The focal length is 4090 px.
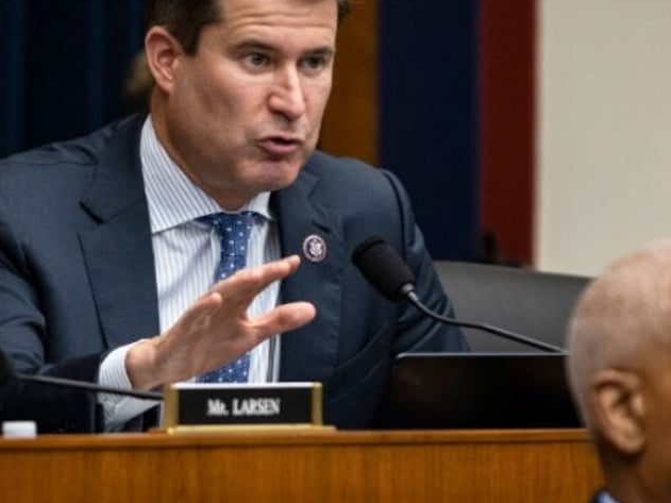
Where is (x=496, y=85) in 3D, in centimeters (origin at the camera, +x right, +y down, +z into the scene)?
(39, -40, 981)

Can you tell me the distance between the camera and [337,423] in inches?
236

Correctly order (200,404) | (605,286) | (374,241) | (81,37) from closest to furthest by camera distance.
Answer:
(605,286), (200,404), (374,241), (81,37)

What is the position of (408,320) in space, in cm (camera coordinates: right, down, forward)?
(11, 11, 637)

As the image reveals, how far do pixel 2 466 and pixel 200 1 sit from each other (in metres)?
1.98

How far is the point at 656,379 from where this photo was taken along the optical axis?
308 cm

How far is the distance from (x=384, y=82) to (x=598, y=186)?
74 cm

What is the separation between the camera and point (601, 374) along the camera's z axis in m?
3.11

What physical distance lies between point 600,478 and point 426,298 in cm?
188

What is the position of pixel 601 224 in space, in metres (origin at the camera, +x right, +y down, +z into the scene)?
(0.65, -0.07, 10.02)

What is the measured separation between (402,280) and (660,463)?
2184 mm

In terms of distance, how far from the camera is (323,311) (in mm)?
6126

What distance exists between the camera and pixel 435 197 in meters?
9.58

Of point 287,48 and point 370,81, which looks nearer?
point 287,48

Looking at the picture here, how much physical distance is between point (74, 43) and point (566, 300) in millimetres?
1941

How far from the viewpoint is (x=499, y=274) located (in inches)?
281

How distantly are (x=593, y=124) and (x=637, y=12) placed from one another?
0.97 ft

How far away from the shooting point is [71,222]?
5968 mm

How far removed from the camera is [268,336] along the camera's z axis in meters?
5.10

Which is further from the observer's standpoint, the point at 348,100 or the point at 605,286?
the point at 348,100

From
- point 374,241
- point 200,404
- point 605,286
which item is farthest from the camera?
point 374,241

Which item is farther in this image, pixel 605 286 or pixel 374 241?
pixel 374 241

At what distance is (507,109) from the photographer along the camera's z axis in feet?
32.3
